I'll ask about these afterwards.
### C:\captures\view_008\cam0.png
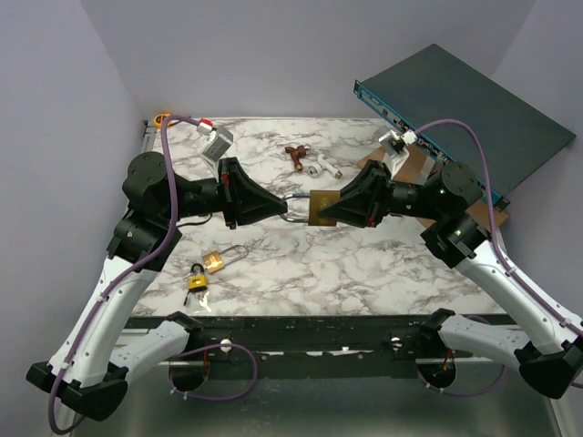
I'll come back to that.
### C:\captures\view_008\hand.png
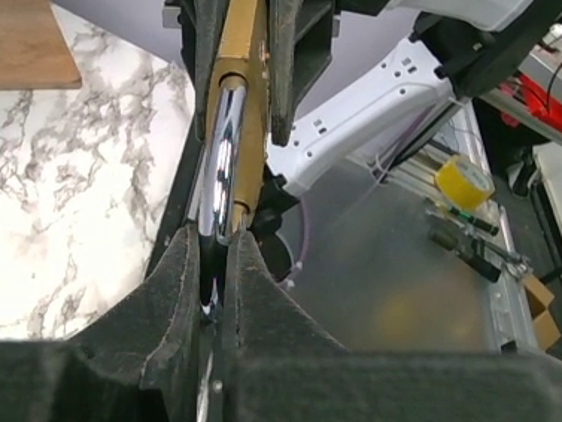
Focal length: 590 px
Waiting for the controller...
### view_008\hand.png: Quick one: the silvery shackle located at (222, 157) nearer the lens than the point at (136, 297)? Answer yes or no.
No

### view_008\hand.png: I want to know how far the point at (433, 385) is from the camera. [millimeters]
Its depth is about 35 millimetres.

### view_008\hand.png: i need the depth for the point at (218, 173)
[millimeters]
Its depth is about 139 millimetres.

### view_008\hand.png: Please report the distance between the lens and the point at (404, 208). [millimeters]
It's about 963 millimetres away.

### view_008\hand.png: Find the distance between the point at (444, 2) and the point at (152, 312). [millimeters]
Roughly 420 millimetres.

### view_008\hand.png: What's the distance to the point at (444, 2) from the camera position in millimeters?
I'd estimate 444 millimetres.

